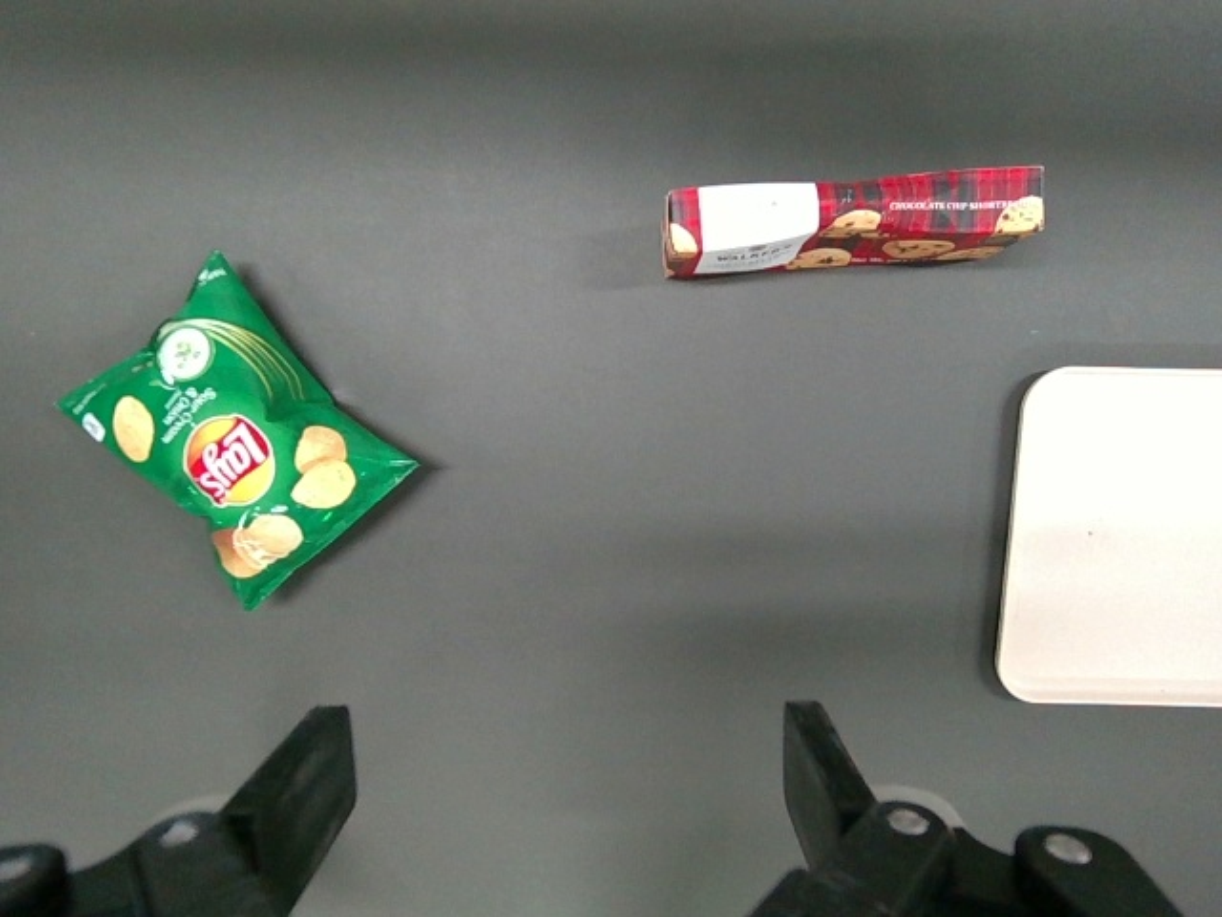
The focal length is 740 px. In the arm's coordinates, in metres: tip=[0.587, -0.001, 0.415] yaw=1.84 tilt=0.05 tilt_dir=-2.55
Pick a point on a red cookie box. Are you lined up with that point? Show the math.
Red cookie box: pixel (930, 218)
Where the gripper would land: (605, 471)
Offset right in the picture: about 0.207 m
Offset up in the picture: about 0.168 m
Picture right, in the arm's axes = (cos(yaw), sin(yaw)) = (cos(1.84), sin(1.84)) = (-0.266, 0.964)
Picture up, in the arm's axes = (-sin(yaw), cos(yaw)) = (-0.964, -0.266)
Move = offset right * picture right + offset up * picture up = 0.207 * (-0.266, 0.964) + 0.168 * (-0.964, -0.266) = (-0.217, 0.155) m
New position = tip + move = (0.587, -0.001) + (-0.217, 0.155) = (0.370, 0.154) m
Length of the move = sqrt((-0.217)^2 + 0.155^2) = 0.267 m
Lined up (within 0.02 m)? 0.267 >= 0.02, so no
